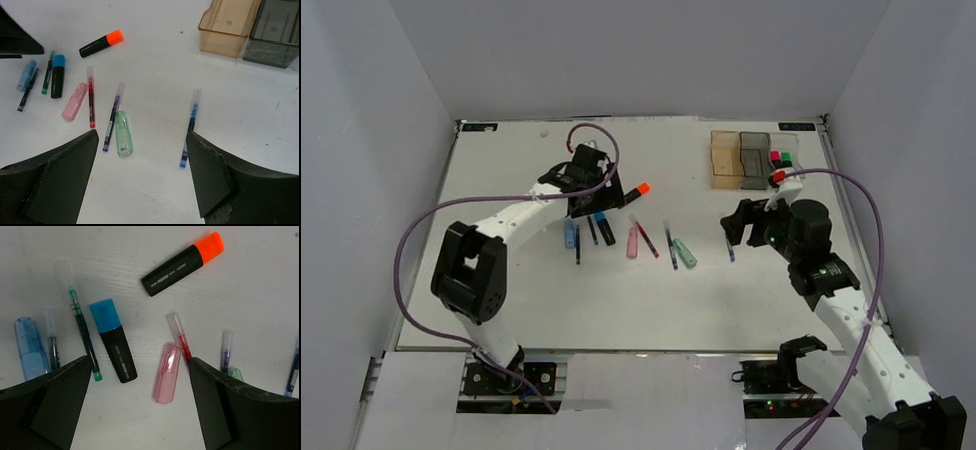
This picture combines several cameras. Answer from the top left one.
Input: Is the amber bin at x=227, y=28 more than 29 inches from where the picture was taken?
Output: No.
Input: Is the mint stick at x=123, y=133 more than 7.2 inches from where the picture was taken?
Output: Yes.
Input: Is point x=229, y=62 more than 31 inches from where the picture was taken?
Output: No.
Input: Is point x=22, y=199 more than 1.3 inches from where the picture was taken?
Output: Yes.
